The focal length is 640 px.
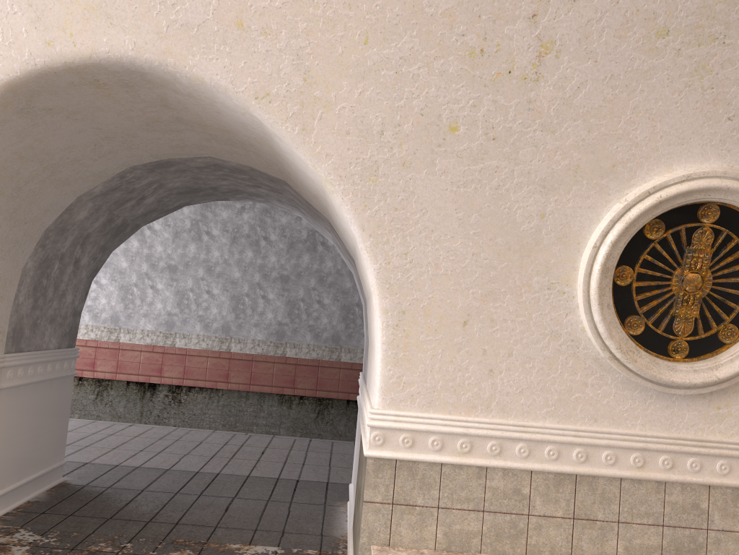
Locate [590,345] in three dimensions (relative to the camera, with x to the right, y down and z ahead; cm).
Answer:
(122, 37, 354)

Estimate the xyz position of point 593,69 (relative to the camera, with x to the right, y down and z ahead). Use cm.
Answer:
(107, -99, 305)

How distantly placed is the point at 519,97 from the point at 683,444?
2107 mm

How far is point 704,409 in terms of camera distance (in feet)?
11.7

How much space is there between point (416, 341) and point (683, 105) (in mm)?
1793

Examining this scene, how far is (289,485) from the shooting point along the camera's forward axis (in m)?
6.45

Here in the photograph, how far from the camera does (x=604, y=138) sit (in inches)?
127

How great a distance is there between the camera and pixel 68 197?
4731mm

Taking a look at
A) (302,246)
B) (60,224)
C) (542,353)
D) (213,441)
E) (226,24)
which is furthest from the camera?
(302,246)

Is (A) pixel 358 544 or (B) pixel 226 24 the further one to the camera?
(A) pixel 358 544

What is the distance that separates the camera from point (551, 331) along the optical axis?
353 centimetres

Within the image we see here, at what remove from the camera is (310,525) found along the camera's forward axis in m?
5.29

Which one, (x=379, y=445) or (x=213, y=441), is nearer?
(x=379, y=445)

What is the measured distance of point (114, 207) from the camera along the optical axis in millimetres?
5469

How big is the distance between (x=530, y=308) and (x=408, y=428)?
94cm

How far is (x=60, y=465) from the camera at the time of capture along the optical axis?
19.1ft

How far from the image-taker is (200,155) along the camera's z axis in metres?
4.87

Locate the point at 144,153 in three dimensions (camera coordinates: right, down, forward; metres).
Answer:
(-1.63, -0.90, 4.65)

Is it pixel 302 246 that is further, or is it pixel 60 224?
pixel 302 246

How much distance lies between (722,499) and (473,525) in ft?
4.59

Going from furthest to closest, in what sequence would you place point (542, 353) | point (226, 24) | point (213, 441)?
point (213, 441) → point (542, 353) → point (226, 24)

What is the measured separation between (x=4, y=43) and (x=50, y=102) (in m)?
0.46

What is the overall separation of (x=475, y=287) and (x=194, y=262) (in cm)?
870
